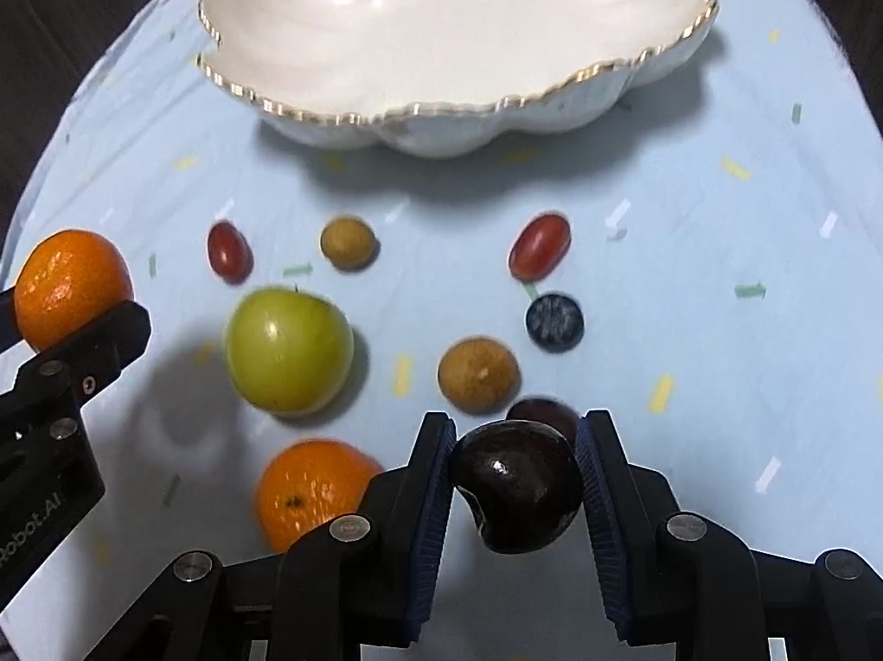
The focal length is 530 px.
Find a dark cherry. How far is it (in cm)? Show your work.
Pixel: (519, 486)
Edge pixels: (470, 509), (574, 454)
Size in pixels = √((574 − 470)² + (509 − 454)²) = 118 px
Real size ≈ 2.5 cm
Depth = focal length × real size / size in pixels = 530 × 2.5 / 118 = 11.2 cm
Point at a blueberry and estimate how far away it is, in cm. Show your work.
Pixel: (553, 322)
Edge pixels: (554, 292), (554, 352)
Size in pixels = 352 − 292 = 60 px
Real size ≈ 2.2 cm
Depth = focal length × real size / size in pixels = 530 × 2.2 / 60 = 19.4 cm
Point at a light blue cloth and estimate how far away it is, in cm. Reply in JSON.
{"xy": [768, 299], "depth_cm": 19.9}
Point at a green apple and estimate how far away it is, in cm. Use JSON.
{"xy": [288, 351], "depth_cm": 16.7}
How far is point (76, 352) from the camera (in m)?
0.107
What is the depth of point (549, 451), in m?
0.110
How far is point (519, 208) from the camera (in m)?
0.231
